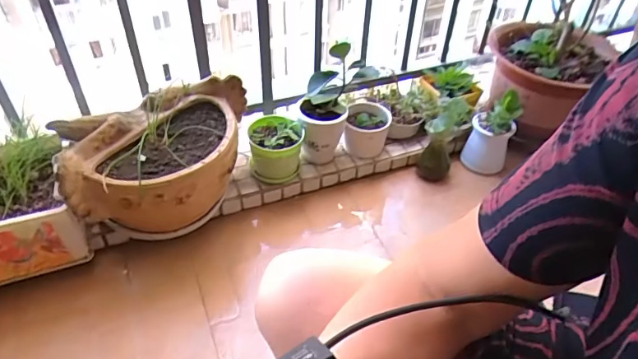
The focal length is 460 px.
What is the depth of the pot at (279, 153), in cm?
109.2
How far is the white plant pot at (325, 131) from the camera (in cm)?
113.1
